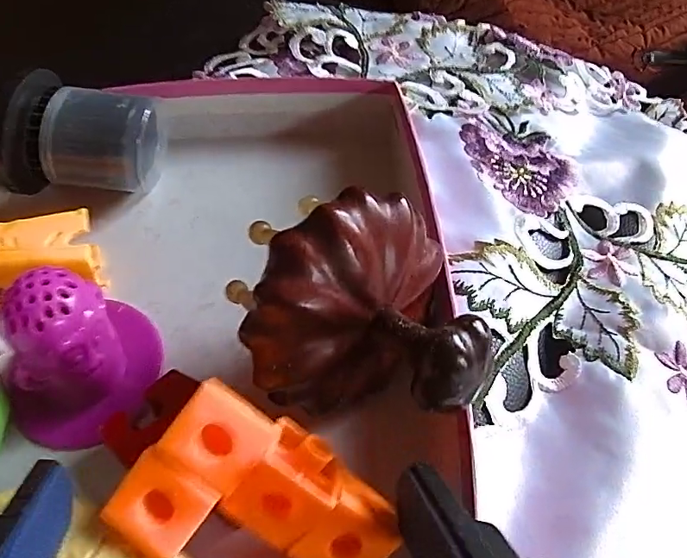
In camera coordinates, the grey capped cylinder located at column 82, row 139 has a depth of 0.19 m.
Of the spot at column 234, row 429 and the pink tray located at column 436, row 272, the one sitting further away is the pink tray located at column 436, row 272.
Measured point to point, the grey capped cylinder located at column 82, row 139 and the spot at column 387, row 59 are 0.18 m apart.
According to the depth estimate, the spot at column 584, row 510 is 0.15 m from the camera.
